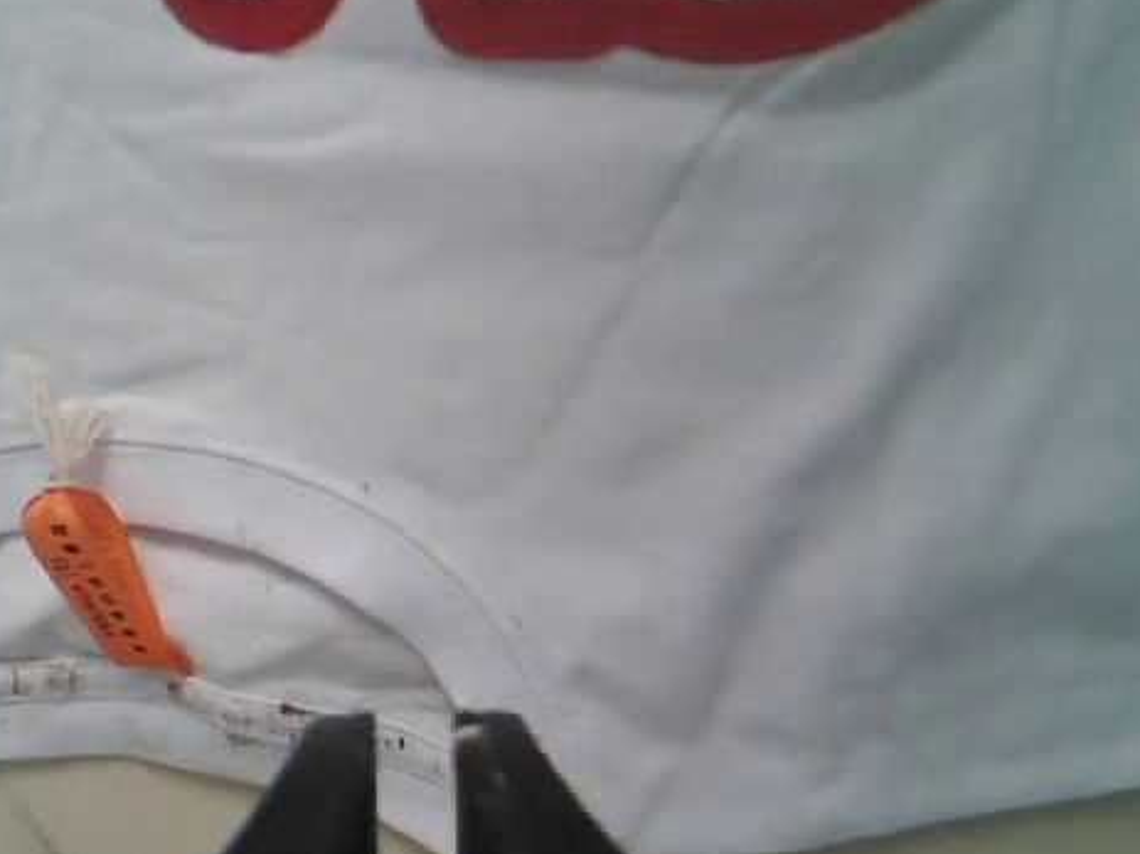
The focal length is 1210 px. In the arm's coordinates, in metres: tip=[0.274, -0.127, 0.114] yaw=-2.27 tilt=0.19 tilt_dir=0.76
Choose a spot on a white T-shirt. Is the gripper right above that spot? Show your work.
White T-shirt: pixel (602, 390)
Where the gripper would land: (531, 438)
Offset right in the picture ≈ 0.012 m
Offset up in the picture ≈ 0.010 m
Picture right, in the arm's axes = (cos(yaw), sin(yaw)) = (cos(-2.27), sin(-2.27)) = (-0.644, -0.765)
Picture up, in the arm's axes = (-sin(yaw), cos(yaw)) = (0.765, -0.644)
Move = offset right × picture right + offset up × picture up = 0.012 × (-0.644, -0.765) + 0.010 × (0.765, -0.644) = (0.000, -0.016) m
Target = tip + move = (0.274, -0.127) + (0.000, -0.016) = (0.274, -0.143) m
Distance to move = √(0.000² + (-0.016)²) = 0.016 m
Lined up (within 0.02 m)? 0.016 < 0.02, so yes
